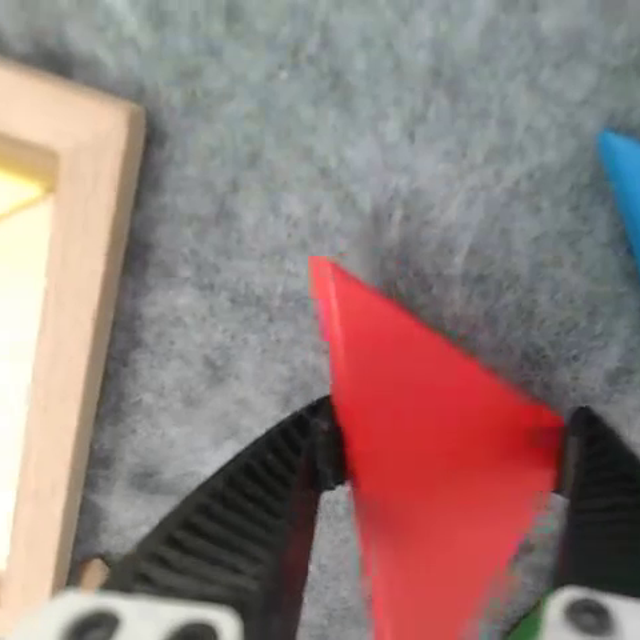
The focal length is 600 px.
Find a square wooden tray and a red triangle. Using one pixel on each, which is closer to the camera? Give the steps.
Square wooden tray: at (75, 136), depth ≈ 9.4 cm
Red triangle: at (454, 454), depth ≈ 11.4 cm
Comparison: 9.4 < 11.4
Closer to the camera: square wooden tray
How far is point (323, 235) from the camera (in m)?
0.108
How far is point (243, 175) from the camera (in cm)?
10.4
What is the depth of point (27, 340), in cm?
11.4
